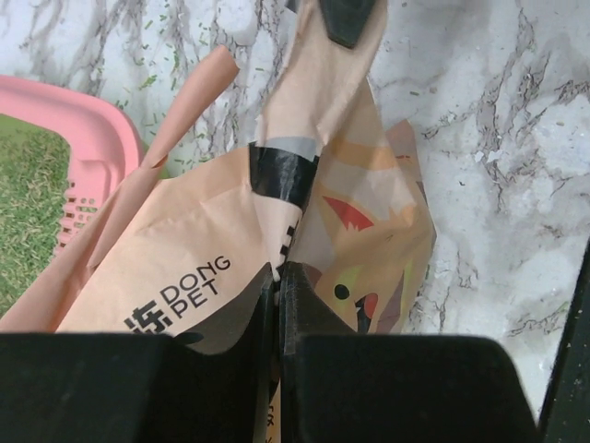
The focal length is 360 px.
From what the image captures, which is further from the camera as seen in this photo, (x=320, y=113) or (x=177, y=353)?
(x=320, y=113)

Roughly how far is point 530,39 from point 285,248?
0.909 feet

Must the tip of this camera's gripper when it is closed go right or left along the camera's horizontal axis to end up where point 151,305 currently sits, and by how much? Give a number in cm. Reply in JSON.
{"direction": "left", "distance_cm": 4.8}

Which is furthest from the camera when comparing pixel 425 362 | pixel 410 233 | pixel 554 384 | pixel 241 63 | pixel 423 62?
pixel 241 63

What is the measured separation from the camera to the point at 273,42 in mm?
339

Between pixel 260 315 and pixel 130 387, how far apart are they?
0.063 m

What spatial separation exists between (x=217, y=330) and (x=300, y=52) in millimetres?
108

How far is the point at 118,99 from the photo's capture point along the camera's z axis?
389 mm

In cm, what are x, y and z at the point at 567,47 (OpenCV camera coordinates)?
(20.0, -13.3, 26.6)

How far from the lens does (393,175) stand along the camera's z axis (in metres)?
0.186

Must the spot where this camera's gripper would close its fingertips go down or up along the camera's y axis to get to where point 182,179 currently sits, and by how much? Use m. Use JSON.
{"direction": "up", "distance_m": 0.039}

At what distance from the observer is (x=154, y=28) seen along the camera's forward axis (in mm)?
383

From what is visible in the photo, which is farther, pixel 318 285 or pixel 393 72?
pixel 393 72

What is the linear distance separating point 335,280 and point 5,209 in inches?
16.15

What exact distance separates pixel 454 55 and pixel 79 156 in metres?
0.300

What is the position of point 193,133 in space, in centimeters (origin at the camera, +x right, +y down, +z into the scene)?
(-10.4, -9.2, 35.7)

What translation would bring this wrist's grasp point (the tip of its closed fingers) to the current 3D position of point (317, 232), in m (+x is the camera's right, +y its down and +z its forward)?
(0.016, -0.016, 0.012)

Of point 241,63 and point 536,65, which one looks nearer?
point 536,65

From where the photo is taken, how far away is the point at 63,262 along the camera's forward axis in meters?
0.135

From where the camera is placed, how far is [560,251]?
0.841ft

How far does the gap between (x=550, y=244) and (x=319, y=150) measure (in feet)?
0.714

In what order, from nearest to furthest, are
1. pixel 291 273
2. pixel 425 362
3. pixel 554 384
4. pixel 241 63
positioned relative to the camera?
pixel 425 362
pixel 291 273
pixel 554 384
pixel 241 63

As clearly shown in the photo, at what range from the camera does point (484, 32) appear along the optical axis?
0.284m

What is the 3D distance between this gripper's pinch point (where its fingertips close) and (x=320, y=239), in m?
0.025

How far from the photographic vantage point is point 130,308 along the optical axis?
0.444ft

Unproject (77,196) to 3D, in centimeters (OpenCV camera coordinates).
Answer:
(-17.0, -2.3, 27.6)

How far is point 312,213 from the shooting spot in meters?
0.159
